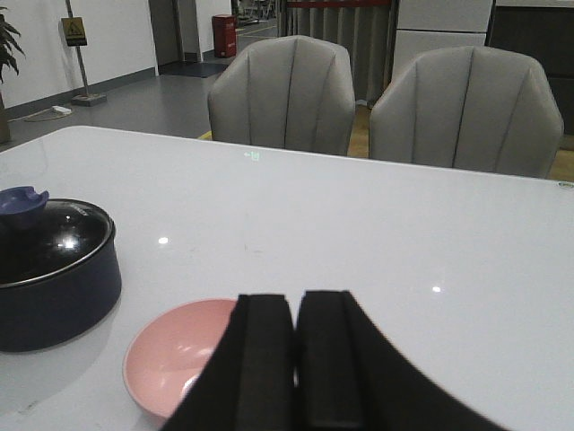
Operator: depth from camera for pixel (42, 199)
(Unit: millimeters) Answer in JSON.
Robot: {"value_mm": 472}
Operator: Can you tell me which is farther away, pixel (293, 301) or pixel (343, 65)? Answer in JSON.
Robot: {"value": "pixel (343, 65)"}
Operator: Tell me the distance between pixel (172, 340) and pixel (42, 199). (Unit: millimeters) Answer in JSON.
Robot: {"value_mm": 208}
Operator: What's the depth of pixel (172, 340) in this frame? (Unit: millimeters) Answer in JSON.
Robot: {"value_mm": 420}
Operator: Pixel (130, 327) — depth? (Unit: millimeters) Answer in JSON.
Robot: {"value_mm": 488}
